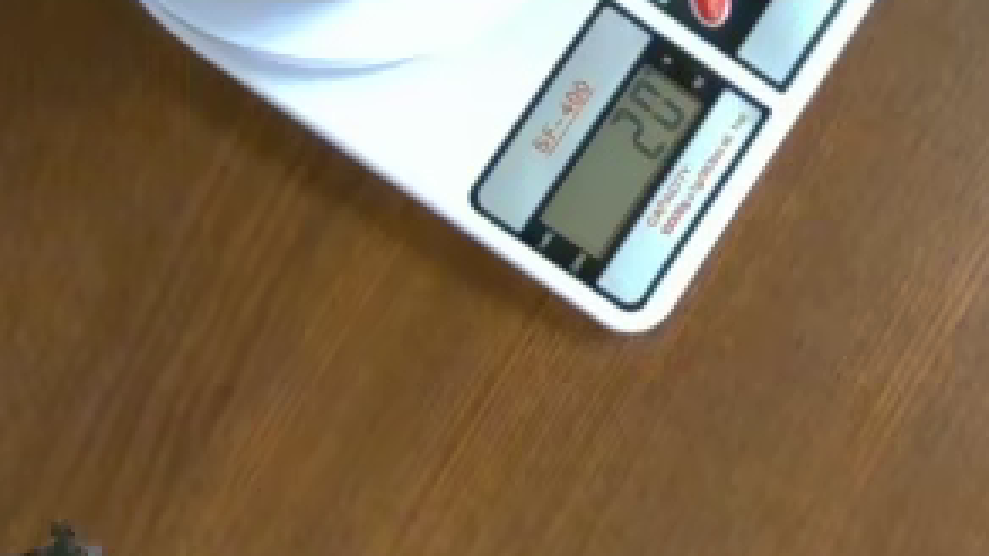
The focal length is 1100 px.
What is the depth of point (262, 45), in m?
0.281
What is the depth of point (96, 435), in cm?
31.0
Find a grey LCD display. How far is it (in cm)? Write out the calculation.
Position in the image: (648, 120)
Edges: (567, 240), (677, 81)
Span in pixels = √((677 - 567)² + (240 - 81)²) = 193 px
Physical span ≈ 5.3 cm
Distance from the camera = focal length · physical span / span in pixels = 1100 · 5.3 / 193 = 30.2 cm
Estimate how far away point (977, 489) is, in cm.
30.8
